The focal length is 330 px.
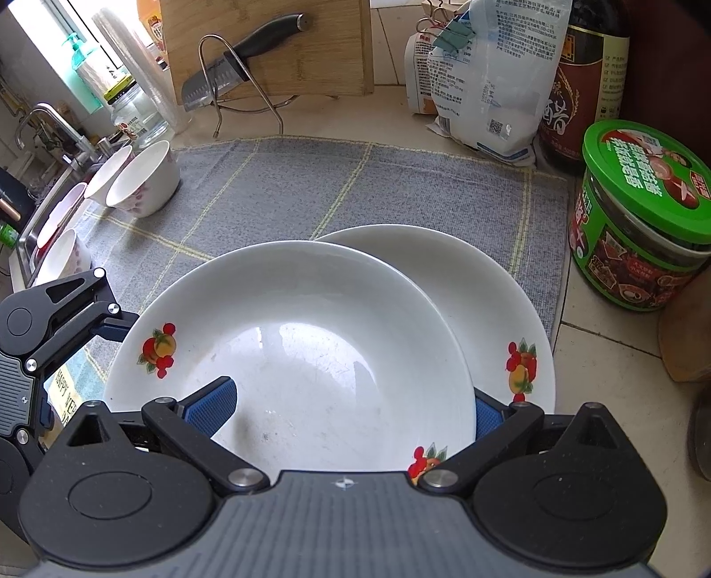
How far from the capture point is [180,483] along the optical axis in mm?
49

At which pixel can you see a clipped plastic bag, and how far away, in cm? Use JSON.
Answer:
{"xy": [484, 75], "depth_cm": 18.4}

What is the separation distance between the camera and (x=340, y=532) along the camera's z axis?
4.2 centimetres

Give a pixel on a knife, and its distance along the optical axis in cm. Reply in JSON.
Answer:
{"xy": [268, 37], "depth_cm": 23.0}

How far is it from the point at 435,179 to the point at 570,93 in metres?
0.132

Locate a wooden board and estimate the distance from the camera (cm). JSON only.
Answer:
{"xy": [291, 43], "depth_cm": 24.4}

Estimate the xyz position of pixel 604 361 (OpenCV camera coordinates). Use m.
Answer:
(0.153, 0.034, 0.147)

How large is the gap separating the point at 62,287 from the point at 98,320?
0.115 feet

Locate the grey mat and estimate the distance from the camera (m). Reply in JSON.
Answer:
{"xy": [310, 187], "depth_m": 0.283}

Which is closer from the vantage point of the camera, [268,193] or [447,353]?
[447,353]

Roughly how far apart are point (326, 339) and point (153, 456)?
10.4 centimetres

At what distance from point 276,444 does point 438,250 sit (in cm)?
11.9

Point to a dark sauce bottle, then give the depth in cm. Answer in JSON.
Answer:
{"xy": [582, 75], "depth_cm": 13.2}

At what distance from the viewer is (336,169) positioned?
0.284 metres

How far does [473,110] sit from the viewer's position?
21.0 centimetres

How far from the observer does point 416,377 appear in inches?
5.08

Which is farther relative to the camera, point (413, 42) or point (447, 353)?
point (413, 42)

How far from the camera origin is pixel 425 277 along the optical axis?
162 mm

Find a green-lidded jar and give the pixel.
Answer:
(644, 214)

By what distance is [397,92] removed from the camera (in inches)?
12.97

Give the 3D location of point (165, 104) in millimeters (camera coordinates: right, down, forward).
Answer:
(-309, -342, 431)

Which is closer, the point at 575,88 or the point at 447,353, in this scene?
the point at 447,353

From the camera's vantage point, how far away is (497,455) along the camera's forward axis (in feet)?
0.202
